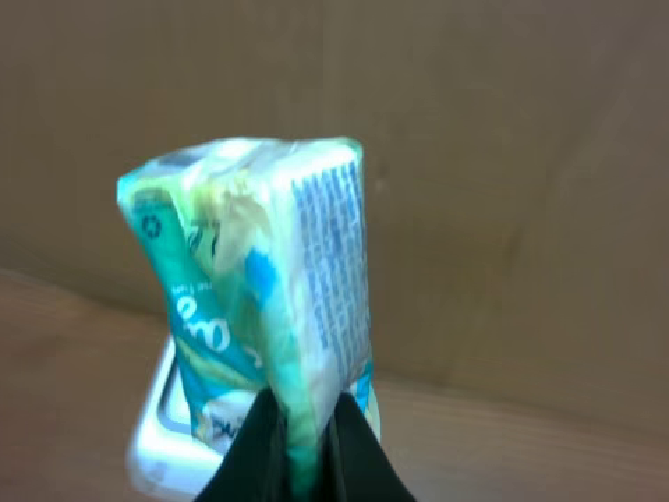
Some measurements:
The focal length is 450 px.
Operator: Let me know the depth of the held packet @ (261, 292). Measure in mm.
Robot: Somewhere near 71 millimeters.
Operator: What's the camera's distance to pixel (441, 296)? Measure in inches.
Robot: Roughly 14.9 inches from the viewpoint.
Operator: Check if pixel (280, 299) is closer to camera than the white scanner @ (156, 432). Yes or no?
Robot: yes
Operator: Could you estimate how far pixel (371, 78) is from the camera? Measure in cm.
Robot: 25.3 centimeters, roughly.
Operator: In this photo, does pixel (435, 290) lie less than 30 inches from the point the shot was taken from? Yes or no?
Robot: yes
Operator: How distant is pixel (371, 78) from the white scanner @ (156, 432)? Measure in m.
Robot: Roughly 0.283 meters in a straight line.
